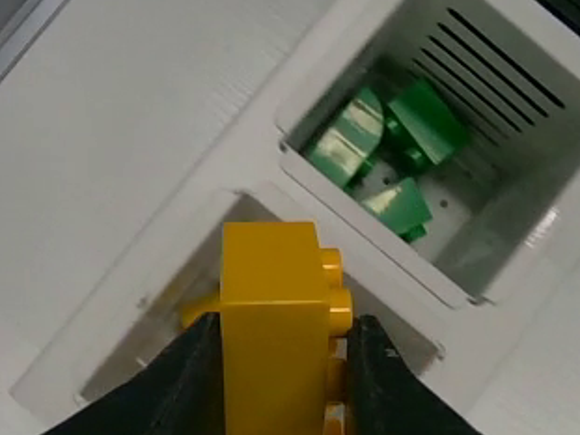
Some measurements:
(1) How much deeper does the surface at [524, 58] sit in the image than the surface at [316, 329]? Answer in a sentence.
Solution: I'd say 10.2 centimetres.
(2) The surface at [286, 430] is how far from the camera? Tell me briefly.
Solution: Approximately 13.8 centimetres.
(3) I'd like to know which is nearer the camera: the surface at [304, 81] or the surface at [110, 211]. Tell me briefly.
Solution: The surface at [304, 81], by the look of it.
(4) Does the camera see the surface at [161, 325] at a greater distance than the surface at [58, 221]?
Solution: no
(5) Between the surface at [524, 58] and the surface at [161, 325], how far is it? Tell me briefly.
Solution: Straight line: 14.0 centimetres.
